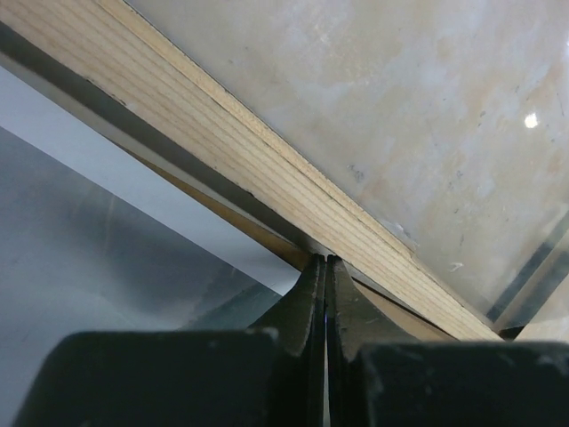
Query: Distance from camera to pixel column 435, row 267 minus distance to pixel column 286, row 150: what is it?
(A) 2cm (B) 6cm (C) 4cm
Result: B
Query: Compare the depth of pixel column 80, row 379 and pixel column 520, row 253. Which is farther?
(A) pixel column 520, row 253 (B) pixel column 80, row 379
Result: A
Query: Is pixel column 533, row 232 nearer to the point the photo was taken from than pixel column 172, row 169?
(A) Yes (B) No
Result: B
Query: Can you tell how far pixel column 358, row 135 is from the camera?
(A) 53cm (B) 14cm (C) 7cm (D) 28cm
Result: B
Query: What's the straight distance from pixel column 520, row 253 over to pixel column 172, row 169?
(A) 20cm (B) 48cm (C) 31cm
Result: A
